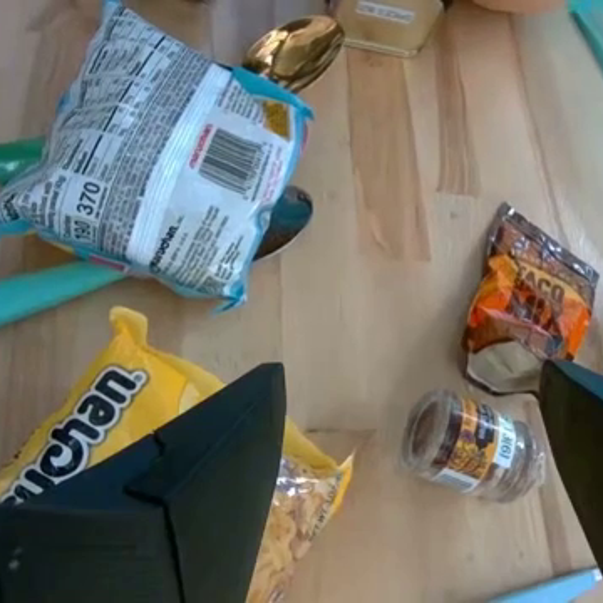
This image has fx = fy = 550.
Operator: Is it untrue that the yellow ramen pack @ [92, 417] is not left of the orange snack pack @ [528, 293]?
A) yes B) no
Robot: A
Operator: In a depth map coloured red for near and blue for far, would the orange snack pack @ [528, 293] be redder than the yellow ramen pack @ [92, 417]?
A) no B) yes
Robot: A
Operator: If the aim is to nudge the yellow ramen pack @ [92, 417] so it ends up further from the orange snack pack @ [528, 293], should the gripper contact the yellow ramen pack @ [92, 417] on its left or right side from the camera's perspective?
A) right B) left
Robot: A
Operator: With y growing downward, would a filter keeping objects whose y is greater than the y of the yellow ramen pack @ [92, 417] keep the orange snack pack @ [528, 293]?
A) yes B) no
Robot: B
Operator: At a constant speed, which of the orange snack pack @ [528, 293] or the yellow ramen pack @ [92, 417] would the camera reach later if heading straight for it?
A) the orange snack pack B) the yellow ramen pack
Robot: A
